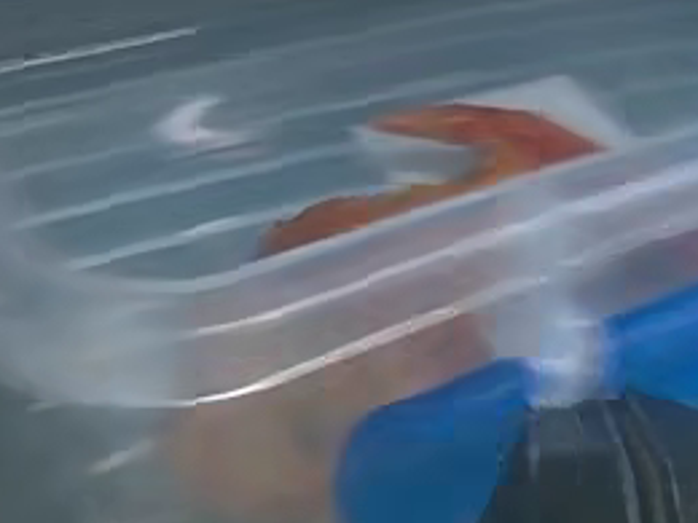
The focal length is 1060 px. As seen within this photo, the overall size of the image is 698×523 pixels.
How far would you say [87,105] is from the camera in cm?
25.5

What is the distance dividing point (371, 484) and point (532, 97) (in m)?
0.179

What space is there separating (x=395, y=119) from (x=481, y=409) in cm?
16.0

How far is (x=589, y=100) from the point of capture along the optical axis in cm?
26.6

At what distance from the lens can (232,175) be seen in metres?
0.241

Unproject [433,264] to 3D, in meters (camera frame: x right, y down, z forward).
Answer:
(0.008, 0.000, 0.098)

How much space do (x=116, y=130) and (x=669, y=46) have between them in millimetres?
149

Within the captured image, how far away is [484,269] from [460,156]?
0.138 meters

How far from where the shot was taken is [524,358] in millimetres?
102

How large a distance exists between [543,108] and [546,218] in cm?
16.5

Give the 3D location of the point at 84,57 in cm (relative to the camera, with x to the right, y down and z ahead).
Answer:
(-6.1, -4.8, 27.0)

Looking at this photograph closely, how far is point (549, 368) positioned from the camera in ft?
0.336

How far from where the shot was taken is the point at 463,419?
0.332 ft

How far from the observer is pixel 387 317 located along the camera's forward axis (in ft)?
0.319

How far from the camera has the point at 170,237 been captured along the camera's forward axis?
22.6 centimetres

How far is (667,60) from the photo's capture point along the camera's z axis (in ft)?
0.941

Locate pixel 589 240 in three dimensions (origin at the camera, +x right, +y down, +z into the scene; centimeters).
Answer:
(2.4, -0.2, 10.3)
